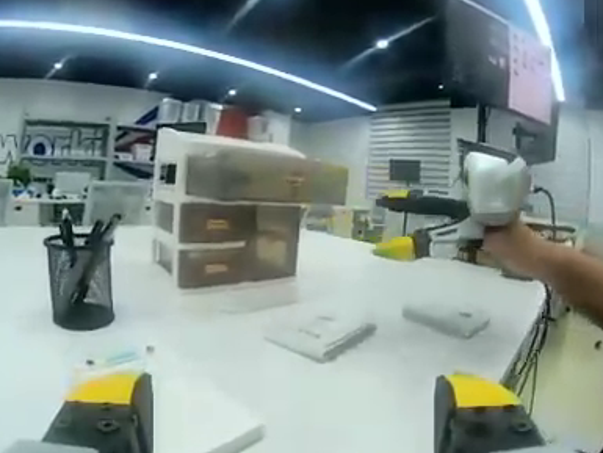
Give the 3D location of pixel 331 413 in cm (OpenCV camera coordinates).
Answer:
(2.3, 14.3, 22.5)

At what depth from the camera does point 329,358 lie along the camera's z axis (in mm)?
315

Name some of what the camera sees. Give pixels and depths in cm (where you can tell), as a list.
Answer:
- black mesh cup (80, 279)
- small flat white box (320, 334): 34.9 cm

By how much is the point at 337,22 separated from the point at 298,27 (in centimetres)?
44.9

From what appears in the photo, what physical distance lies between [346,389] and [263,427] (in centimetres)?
8.7

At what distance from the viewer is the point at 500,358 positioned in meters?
0.308

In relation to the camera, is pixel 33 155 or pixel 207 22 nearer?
pixel 207 22

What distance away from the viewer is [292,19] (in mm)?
3052

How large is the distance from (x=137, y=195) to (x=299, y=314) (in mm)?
1911

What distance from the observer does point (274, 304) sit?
465 millimetres

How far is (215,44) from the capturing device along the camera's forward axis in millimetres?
3610

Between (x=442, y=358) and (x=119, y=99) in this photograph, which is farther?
(x=119, y=99)

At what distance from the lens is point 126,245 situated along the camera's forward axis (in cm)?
75.9

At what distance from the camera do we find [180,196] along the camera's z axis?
446 millimetres

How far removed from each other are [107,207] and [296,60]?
331.6 centimetres

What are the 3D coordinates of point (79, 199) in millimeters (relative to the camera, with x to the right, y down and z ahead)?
(-1935, -225, 2404)

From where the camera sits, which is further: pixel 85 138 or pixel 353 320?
pixel 85 138

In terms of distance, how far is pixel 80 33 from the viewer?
2.898 meters
